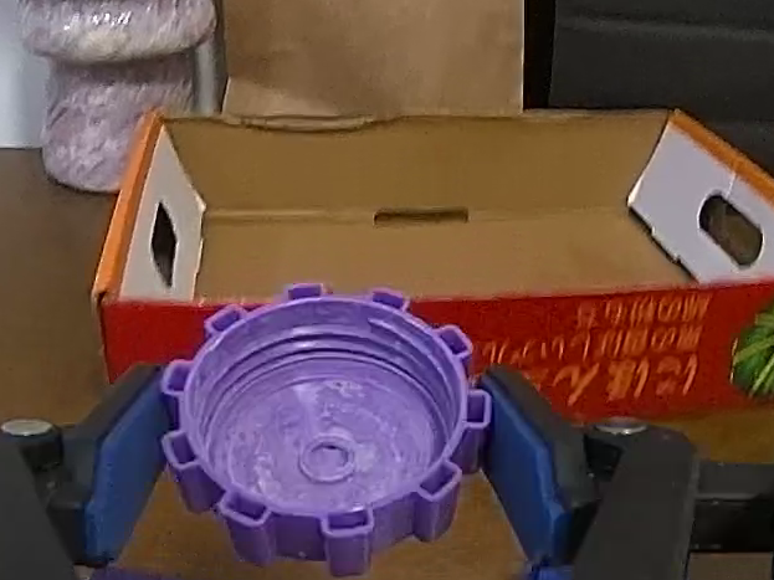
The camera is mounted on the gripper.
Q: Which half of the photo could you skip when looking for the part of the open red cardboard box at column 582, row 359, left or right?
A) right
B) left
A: B
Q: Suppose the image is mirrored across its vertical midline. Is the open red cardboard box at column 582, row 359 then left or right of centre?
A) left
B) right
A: A
